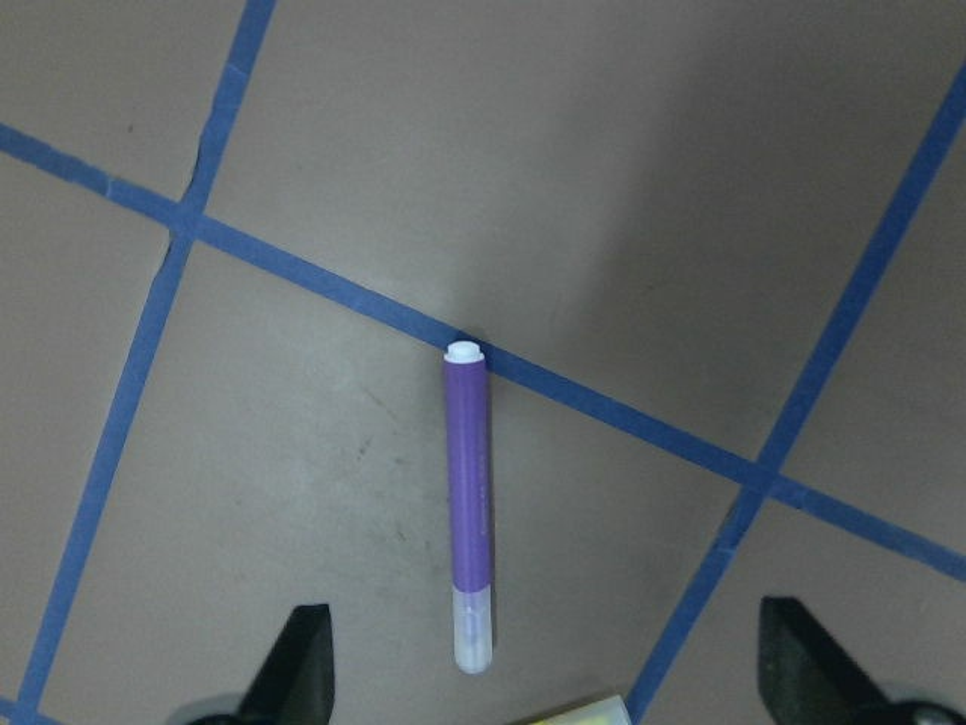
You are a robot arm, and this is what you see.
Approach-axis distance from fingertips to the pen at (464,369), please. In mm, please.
About 106 mm
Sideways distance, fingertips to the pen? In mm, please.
Left: 22 mm
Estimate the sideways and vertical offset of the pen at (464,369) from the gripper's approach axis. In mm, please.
Left: 22 mm; up: 44 mm
